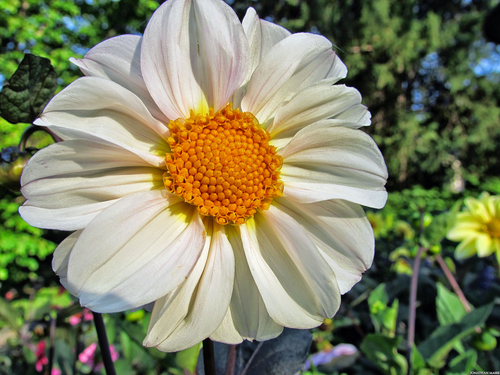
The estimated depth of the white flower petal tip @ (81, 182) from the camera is 10.7 cm.
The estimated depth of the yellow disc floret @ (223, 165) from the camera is 11.8 cm.
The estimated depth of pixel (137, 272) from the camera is 10.3 cm.
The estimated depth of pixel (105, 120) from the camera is 11.1 cm.
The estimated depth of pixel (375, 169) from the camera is 11.5 cm.
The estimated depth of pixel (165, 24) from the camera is 11.1 cm.
